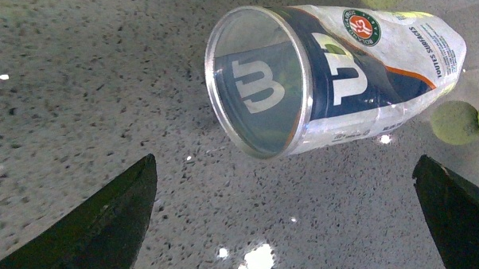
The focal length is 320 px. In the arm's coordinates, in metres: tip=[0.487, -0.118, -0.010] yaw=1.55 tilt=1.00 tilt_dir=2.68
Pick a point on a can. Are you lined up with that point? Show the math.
Can: at (303, 78)
Where the gripper would land, going straight down: (181, 185)
Error right in the picture ~ 0.017 m
Error up in the picture ~ 0.039 m
Picture right, in the arm's axes = (cos(yaw), sin(yaw)) = (cos(1.55), sin(1.55)) = (0.021, 1.000)
Picture up, in the arm's axes = (-sin(yaw), cos(yaw)) = (-1.000, 0.021)
Move = error right * picture right + error up * picture up = 0.017 * (0.021, 1.000) + 0.039 * (-1.000, 0.021) = (-0.039, 0.018) m
New position = tip + move = (0.487, -0.118) + (-0.039, 0.018) = (0.448, -0.100) m
Length of the move = sqrt((-0.039)**2 + 0.018**2) = 0.043 m
Lined up (within 0.02 m)? 0.043 >= 0.02, so no
